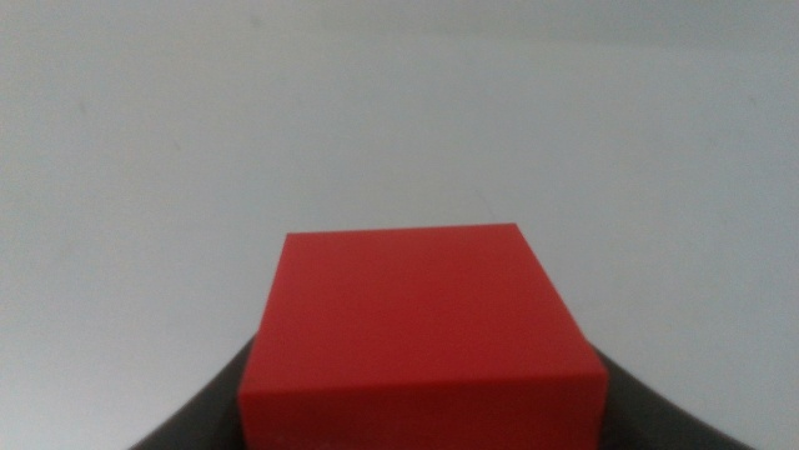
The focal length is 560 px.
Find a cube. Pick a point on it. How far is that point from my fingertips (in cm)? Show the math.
Where the fingertips would meet: at (423, 363), depth ≈ 11.9 cm
Cube: at (418, 331), depth ≈ 8.7 cm
Forward = object depth − fingertip depth = 8.7 − 11.9 = -3.2 cm
Right of the fingertips ≈ -0.2 cm
Down from the fingertips ≈ -1.2 cm
Distance = √(forward² + right² + down²) = √((-3.2)² + (-0.2)² + (-1.2)²) = 3.4 cm
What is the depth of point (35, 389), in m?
0.243
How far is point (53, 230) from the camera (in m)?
0.224
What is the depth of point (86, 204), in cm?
22.1
